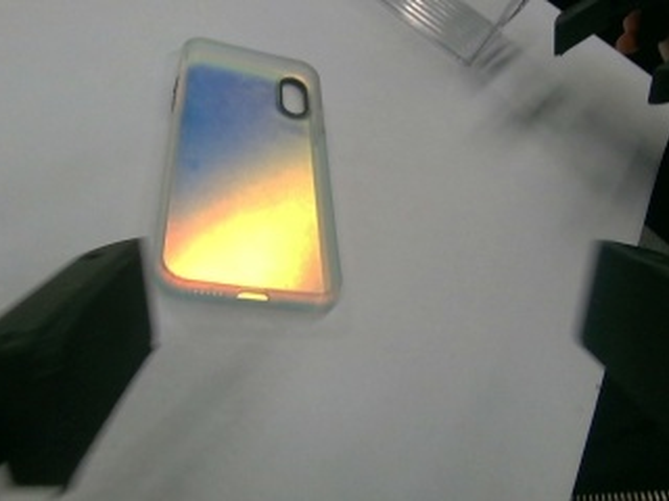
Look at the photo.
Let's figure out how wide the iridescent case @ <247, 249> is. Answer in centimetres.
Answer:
7.5 centimetres
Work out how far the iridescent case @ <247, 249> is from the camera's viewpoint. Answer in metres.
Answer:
0.190 metres
